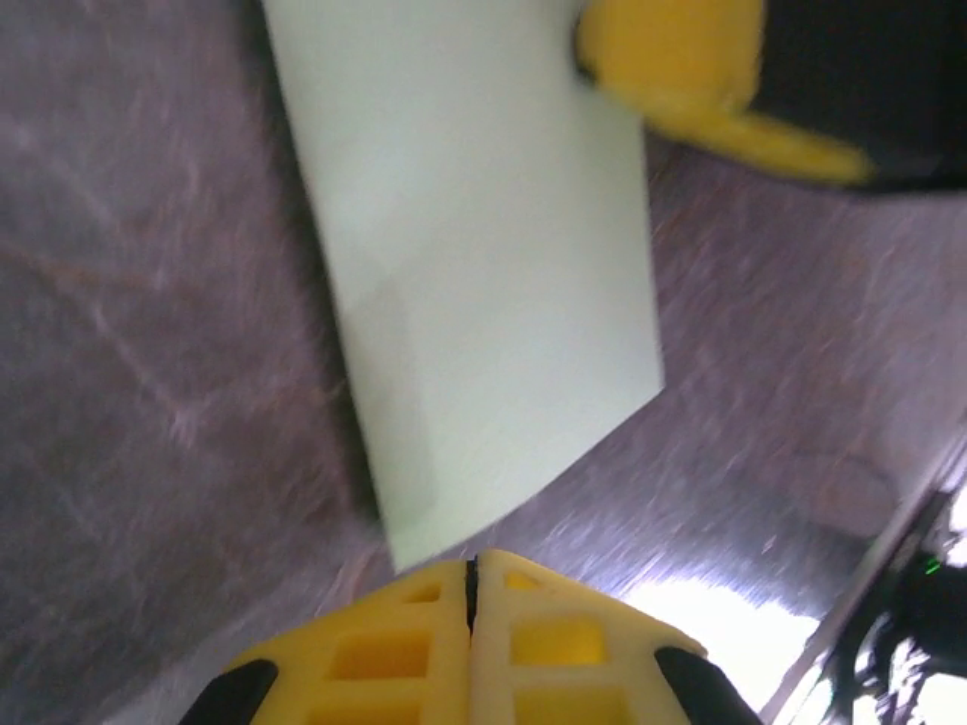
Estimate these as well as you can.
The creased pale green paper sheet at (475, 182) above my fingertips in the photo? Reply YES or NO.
YES
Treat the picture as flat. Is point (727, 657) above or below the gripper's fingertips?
below
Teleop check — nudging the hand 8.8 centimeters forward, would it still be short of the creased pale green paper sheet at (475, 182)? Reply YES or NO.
NO
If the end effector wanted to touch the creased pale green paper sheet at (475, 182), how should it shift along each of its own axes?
left 0.2 centimeters, up 5.4 centimeters and forward 5.0 centimeters
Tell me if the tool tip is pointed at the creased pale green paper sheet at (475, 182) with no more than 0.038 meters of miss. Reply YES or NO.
NO
